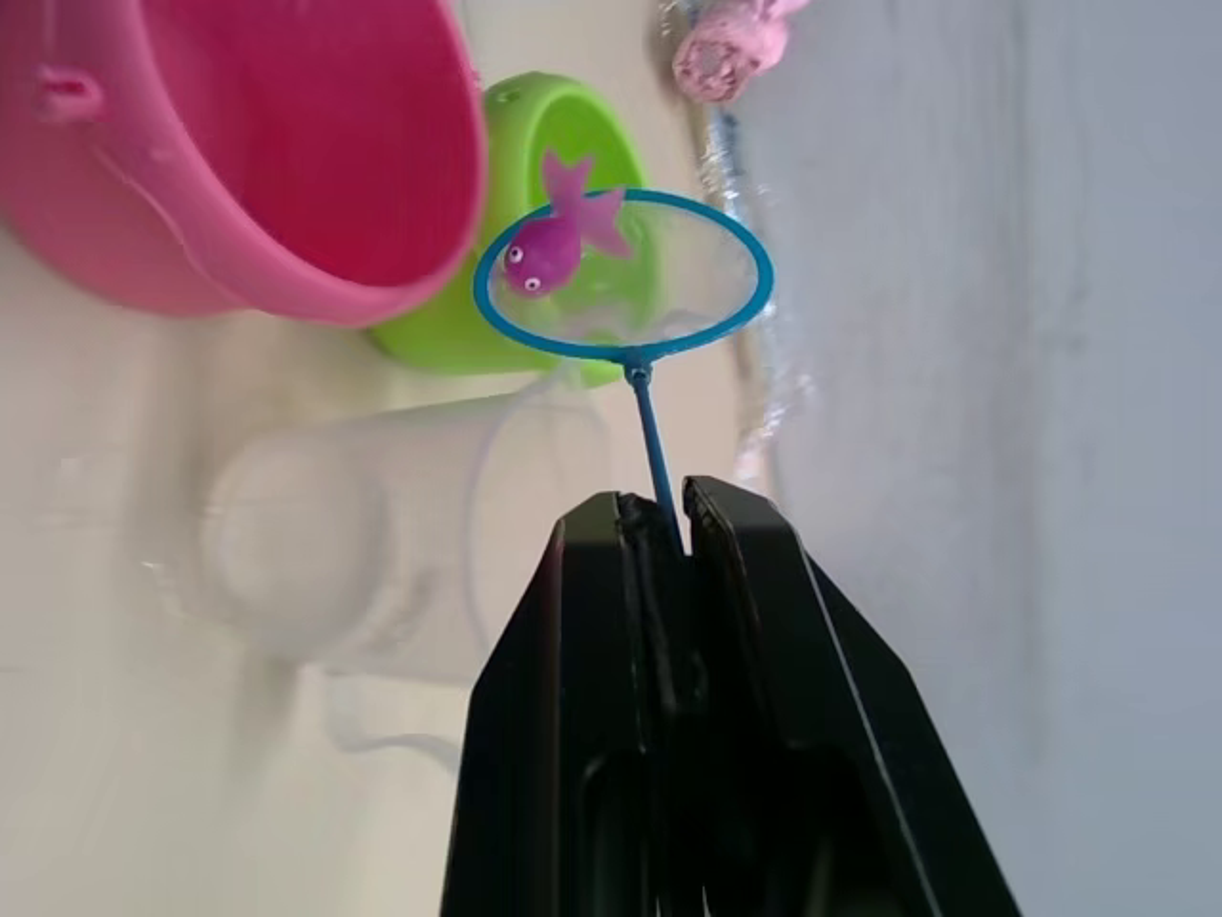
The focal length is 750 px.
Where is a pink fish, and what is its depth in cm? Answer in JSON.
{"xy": [541, 262], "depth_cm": 18.9}
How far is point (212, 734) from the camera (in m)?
0.241
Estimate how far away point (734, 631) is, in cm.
6.5
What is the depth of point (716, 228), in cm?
19.4
